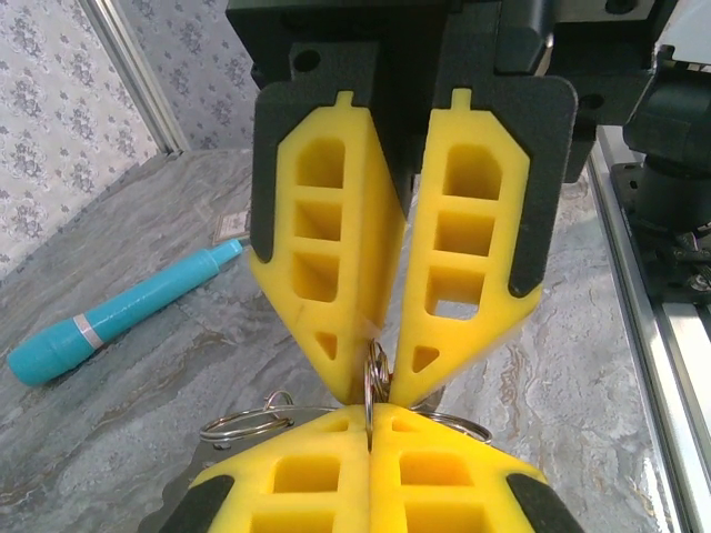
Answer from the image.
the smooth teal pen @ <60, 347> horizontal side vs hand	Left.
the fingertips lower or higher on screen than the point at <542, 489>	Higher.
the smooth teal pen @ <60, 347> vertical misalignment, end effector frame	Down by 16.2 cm.
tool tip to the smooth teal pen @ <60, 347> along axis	25.0 cm.
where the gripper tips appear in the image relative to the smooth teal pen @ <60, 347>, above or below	Below.
